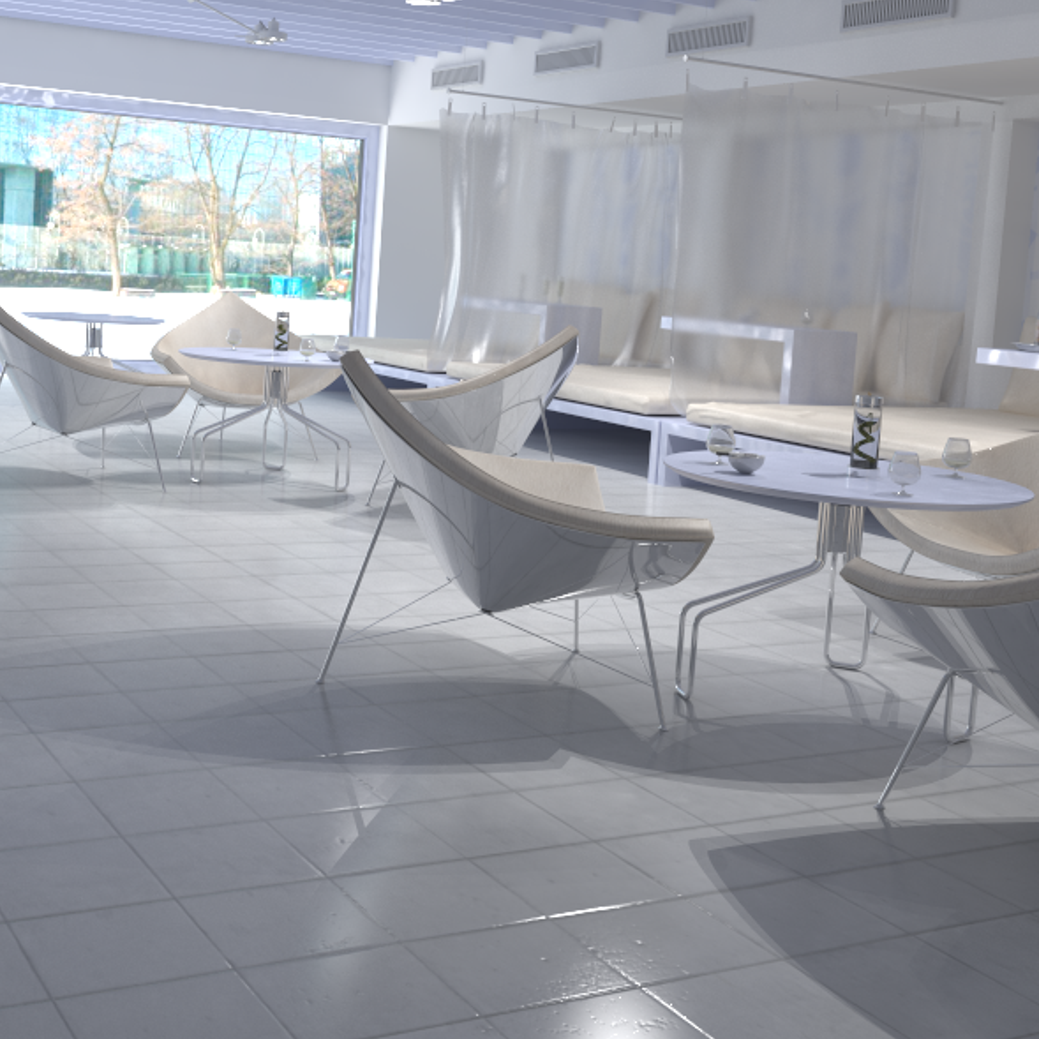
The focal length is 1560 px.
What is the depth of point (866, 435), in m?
3.583
